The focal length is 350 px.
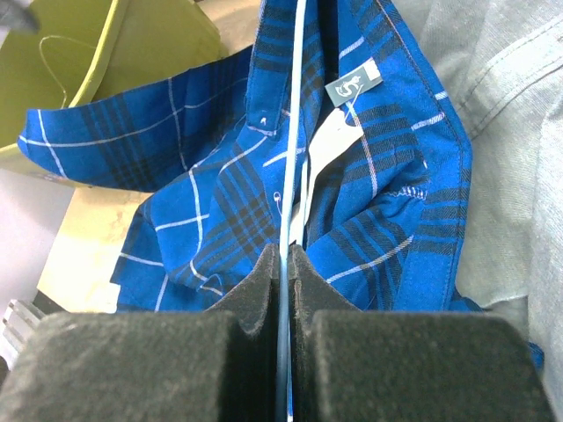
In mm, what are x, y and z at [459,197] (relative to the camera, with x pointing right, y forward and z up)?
(94, 187, 10)

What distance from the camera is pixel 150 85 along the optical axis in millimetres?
321

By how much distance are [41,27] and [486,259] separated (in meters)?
0.724

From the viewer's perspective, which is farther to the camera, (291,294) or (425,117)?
(425,117)

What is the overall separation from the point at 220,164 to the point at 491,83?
0.706 feet

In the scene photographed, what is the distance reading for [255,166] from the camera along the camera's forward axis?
0.280m

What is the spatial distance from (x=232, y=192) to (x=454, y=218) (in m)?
0.164

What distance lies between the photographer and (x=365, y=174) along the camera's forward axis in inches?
8.27

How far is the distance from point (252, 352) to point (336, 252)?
15.9cm

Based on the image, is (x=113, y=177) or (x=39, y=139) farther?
(x=113, y=177)

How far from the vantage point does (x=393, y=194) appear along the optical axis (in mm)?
216

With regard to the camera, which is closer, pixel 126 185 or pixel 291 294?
pixel 291 294

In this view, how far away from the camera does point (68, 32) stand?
1.900ft

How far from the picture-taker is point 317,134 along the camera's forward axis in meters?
0.231

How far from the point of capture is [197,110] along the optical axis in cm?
38.0

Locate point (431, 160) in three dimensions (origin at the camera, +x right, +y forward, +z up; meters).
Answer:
(0.087, 0.207, 0.033)

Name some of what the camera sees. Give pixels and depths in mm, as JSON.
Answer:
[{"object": "small neck label", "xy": [354, 86], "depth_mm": 218}]

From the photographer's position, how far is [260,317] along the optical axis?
0.236ft
